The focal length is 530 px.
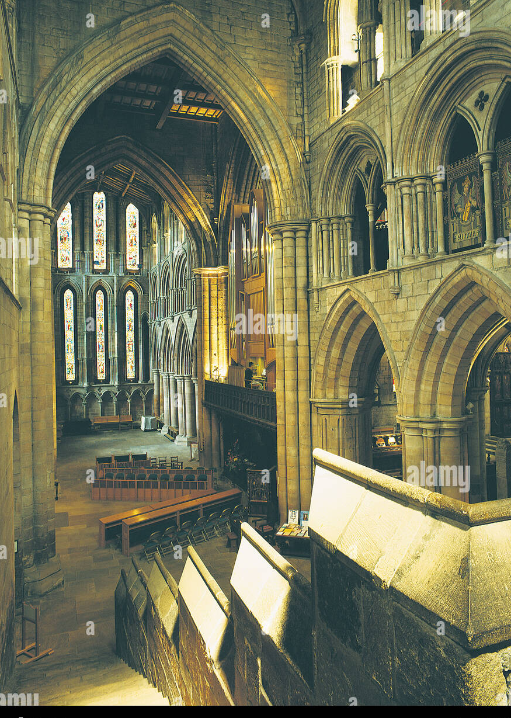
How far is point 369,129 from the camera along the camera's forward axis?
9.38 m

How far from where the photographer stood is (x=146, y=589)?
5.45 meters

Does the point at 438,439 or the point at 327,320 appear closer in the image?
the point at 438,439

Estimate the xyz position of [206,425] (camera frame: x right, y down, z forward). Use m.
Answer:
(-1.76, 2.37, 18.98)

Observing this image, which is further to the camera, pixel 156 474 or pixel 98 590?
pixel 156 474

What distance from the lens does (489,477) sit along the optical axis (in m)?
12.8

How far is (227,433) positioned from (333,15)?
12765mm

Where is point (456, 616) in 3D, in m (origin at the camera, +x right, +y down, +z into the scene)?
(0.41, 0.52, 1.06)

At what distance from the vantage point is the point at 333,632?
1.58 m

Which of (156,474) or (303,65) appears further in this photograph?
(156,474)

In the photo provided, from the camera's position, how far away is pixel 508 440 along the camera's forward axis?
40.3ft

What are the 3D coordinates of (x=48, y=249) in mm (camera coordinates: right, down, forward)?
(-4226, -2237, 10809)

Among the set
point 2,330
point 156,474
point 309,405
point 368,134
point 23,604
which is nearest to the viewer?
point 2,330

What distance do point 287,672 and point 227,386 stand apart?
14.6 m

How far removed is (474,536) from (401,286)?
7.80 m

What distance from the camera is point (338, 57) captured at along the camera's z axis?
10.8m

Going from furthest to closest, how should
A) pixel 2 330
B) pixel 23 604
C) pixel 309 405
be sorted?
pixel 309 405 → pixel 23 604 → pixel 2 330

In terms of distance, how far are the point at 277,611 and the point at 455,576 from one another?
0.92 m

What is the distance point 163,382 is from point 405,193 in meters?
22.4

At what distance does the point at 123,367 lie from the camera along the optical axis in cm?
3127

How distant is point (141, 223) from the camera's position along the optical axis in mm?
31447

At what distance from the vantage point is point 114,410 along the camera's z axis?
31.1 meters

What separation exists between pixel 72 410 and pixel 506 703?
3109 cm
